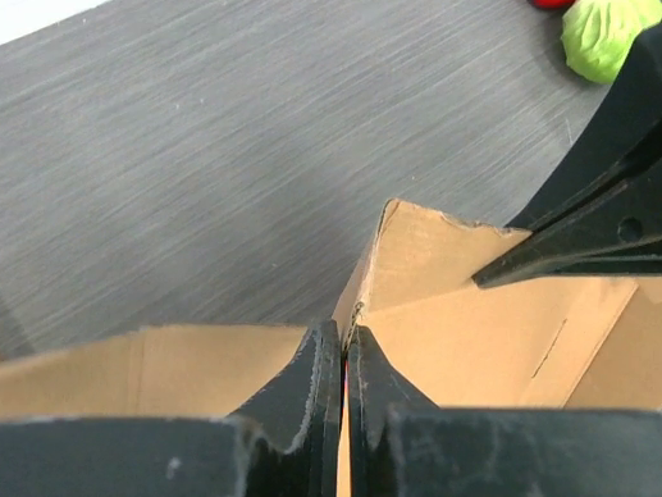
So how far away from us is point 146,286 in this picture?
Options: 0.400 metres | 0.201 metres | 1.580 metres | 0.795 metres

0.400 metres

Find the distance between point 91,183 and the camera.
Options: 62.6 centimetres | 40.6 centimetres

40.6 centimetres

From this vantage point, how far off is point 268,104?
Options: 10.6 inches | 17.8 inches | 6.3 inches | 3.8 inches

17.8 inches

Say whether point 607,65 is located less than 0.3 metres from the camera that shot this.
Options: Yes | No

No

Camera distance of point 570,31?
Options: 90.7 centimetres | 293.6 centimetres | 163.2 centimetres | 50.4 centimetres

50.4 centimetres

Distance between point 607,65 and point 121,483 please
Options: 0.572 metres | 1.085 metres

0.572 metres

